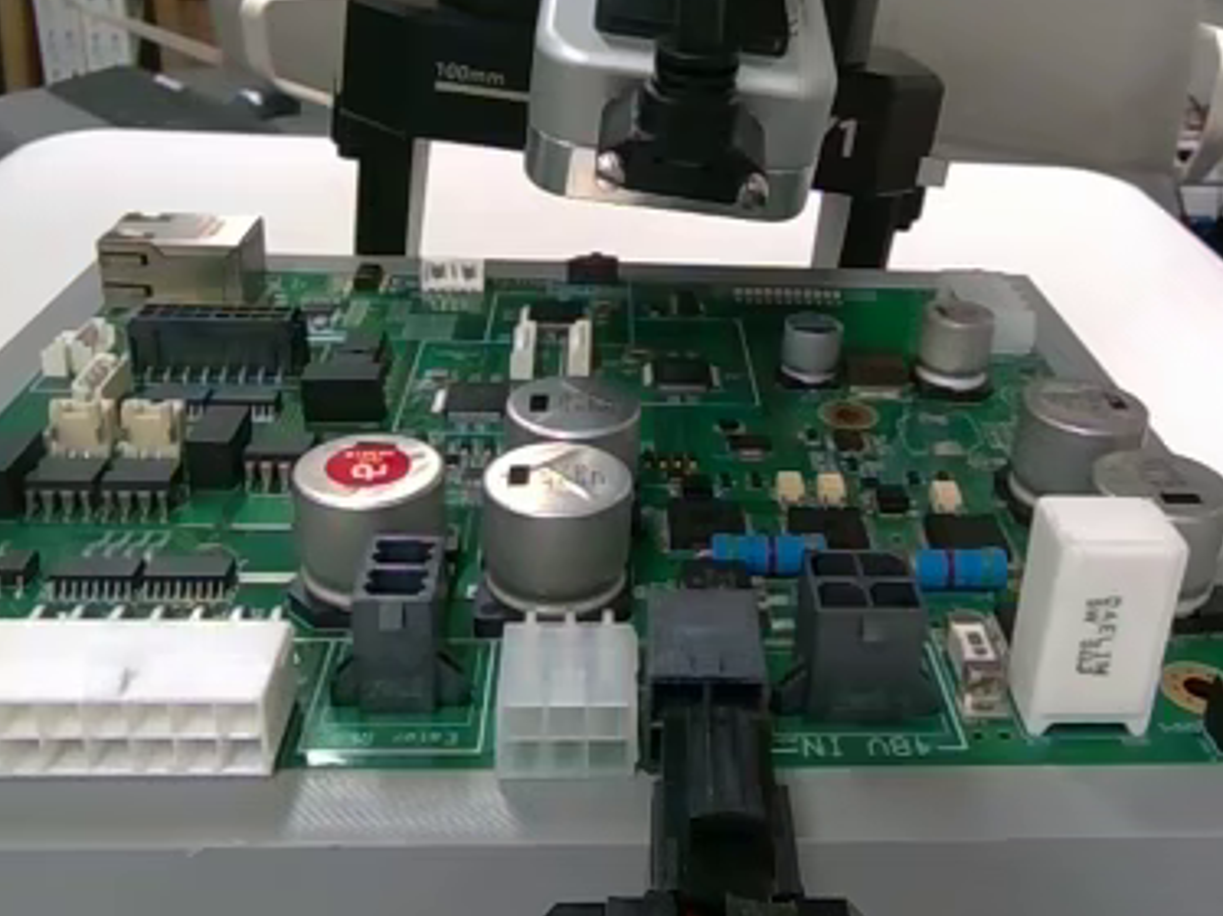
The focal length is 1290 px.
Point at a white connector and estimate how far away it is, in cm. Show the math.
Position in the image: (17, 698)
Edge pixels: (129, 619), (129, 773)
Size in pixels = 773 - 619 = 154 px
Real size: about 1.5 cm
Distance = focal length * real size / size in pixels = 1290 * 1.5 / 154 = 12.6 cm
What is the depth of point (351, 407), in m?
0.193
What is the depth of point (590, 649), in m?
0.130
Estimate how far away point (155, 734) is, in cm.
12.3
